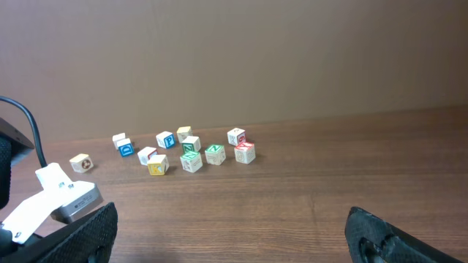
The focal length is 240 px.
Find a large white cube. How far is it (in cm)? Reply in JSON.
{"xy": [191, 159], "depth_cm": 45.8}
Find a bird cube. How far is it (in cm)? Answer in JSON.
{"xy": [82, 163], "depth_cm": 52.0}
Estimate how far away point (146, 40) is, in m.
0.573
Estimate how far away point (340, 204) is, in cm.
33.7
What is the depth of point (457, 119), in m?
0.504
